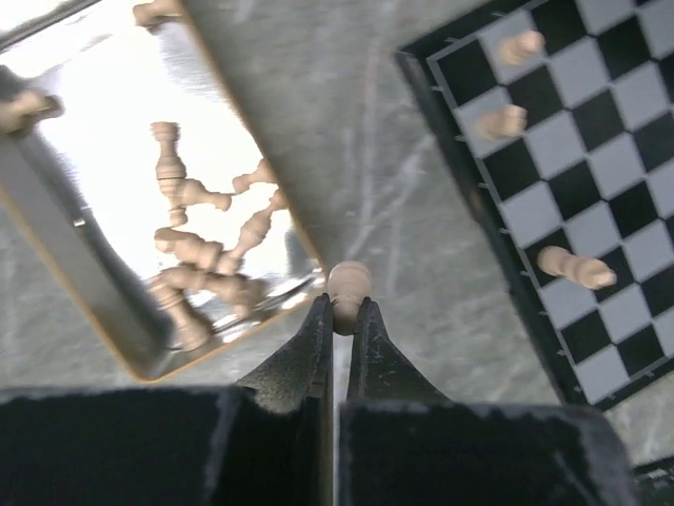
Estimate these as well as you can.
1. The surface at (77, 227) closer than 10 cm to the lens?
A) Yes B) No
B
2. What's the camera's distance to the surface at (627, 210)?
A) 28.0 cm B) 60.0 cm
A
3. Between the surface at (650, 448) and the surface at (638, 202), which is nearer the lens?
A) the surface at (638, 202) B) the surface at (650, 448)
A
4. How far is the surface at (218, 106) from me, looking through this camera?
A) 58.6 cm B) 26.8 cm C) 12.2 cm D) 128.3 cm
B
